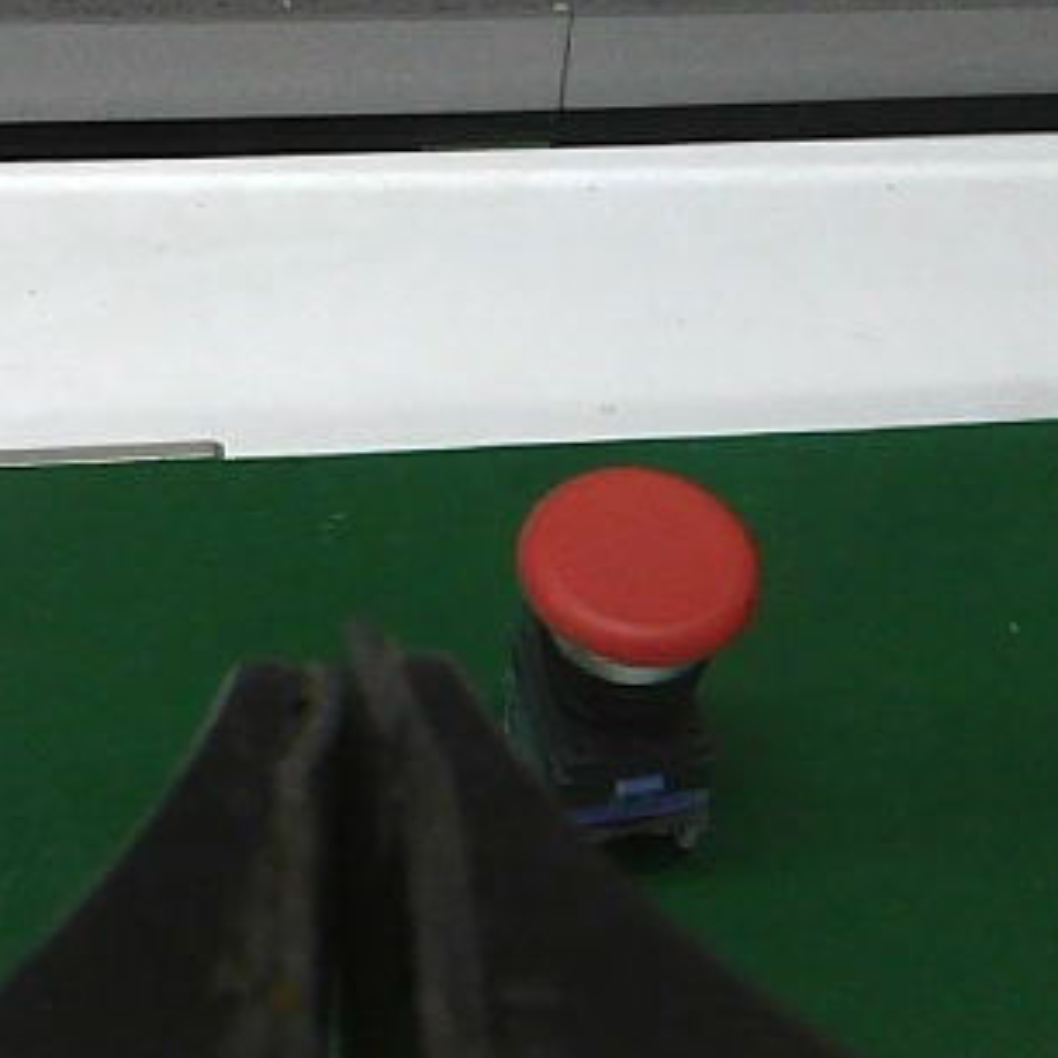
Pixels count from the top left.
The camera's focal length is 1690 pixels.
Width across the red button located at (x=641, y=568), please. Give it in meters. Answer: 0.038 m
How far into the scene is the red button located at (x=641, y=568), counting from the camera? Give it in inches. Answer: 10.8 in
